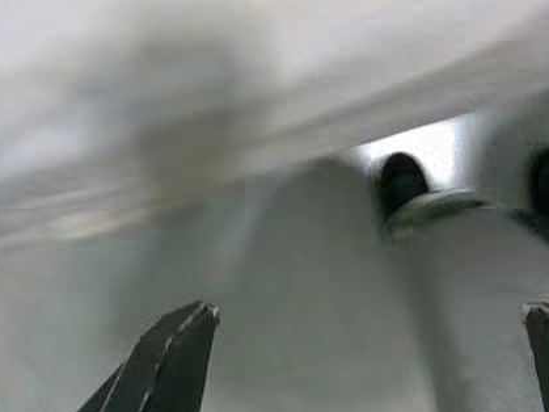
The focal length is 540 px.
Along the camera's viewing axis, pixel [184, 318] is 3.9 inches out.
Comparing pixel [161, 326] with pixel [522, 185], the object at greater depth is pixel [522, 185].
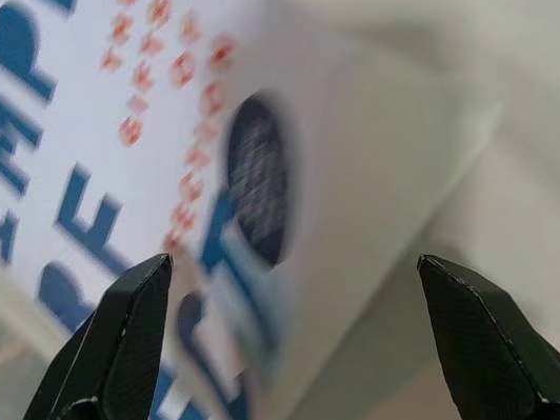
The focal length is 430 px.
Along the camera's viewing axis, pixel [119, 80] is 4.8 inches out.
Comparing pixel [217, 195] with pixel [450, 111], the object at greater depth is pixel [217, 195].
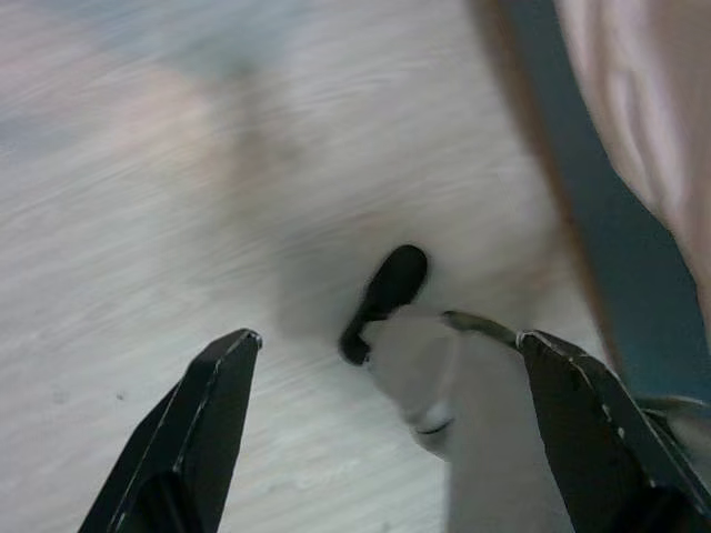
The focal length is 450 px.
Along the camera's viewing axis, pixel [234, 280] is 25.8 inches out.
